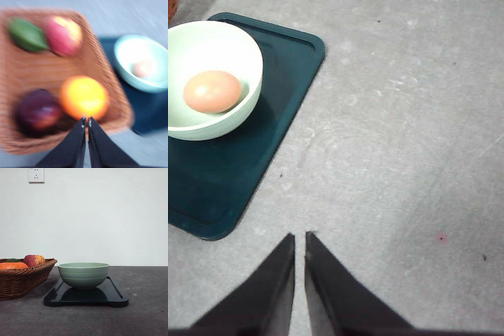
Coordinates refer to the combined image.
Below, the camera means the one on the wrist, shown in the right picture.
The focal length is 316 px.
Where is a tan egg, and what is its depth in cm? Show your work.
Position in the image: (213, 91)
Edges: (183, 91), (242, 91)
Apparent size = 242 - 183 = 59 px
Actual size ≈ 5.9 cm
Distance from the camera = focal length × actual size / apparent size = 316 × 5.9 / 59 = 31.6 cm
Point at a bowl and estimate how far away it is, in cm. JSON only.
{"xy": [189, 77], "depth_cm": 35.0}
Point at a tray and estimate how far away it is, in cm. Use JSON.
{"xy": [175, 190], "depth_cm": 31.5}
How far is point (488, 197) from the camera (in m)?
0.296
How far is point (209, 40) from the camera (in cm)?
33.8
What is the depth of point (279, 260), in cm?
9.9
